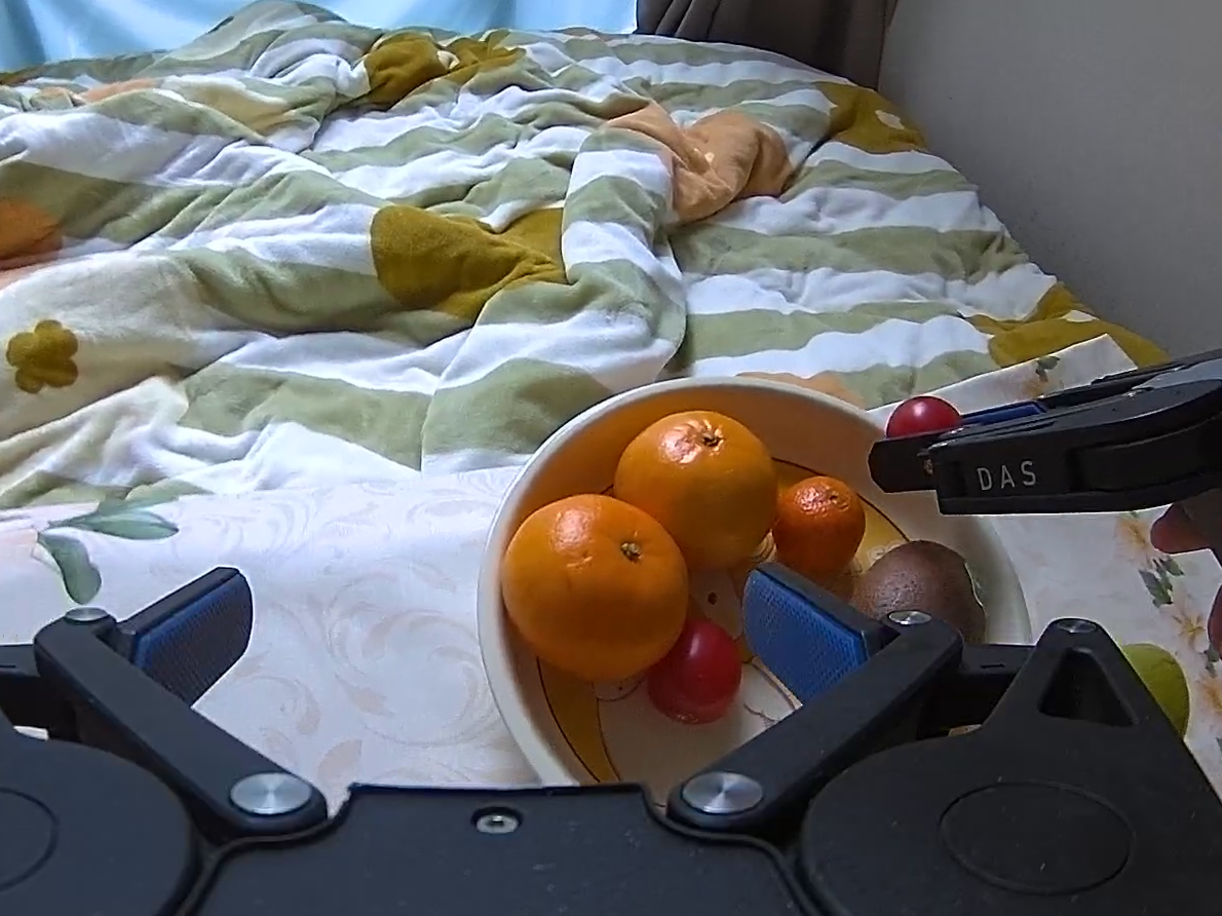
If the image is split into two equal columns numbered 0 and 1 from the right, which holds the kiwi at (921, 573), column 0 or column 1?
column 0
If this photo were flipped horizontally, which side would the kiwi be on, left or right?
left
